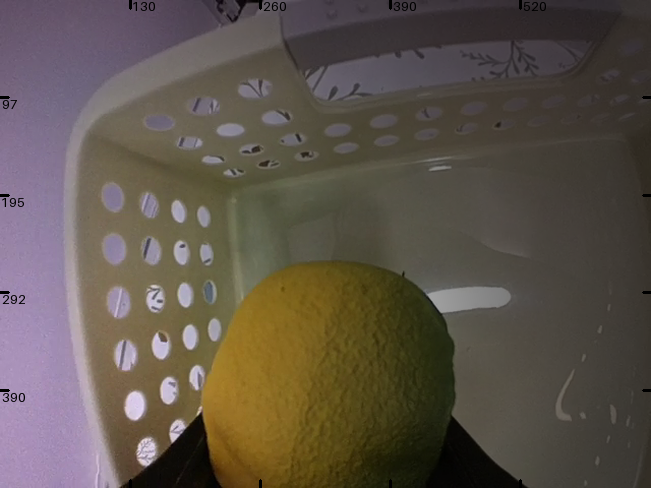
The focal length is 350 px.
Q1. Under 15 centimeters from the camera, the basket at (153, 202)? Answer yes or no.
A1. yes

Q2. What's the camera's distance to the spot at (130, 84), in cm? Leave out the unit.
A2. 8

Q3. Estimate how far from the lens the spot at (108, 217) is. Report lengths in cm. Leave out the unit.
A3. 9

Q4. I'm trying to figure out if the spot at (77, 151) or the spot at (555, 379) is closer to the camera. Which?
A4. spot at (77, 151)

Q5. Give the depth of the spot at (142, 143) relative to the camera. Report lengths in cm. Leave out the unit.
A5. 9

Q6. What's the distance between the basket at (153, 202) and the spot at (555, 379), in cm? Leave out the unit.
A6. 17

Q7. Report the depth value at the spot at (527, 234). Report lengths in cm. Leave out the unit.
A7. 12

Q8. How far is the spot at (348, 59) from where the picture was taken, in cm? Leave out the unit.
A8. 7

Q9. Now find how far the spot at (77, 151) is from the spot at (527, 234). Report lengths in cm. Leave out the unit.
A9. 16

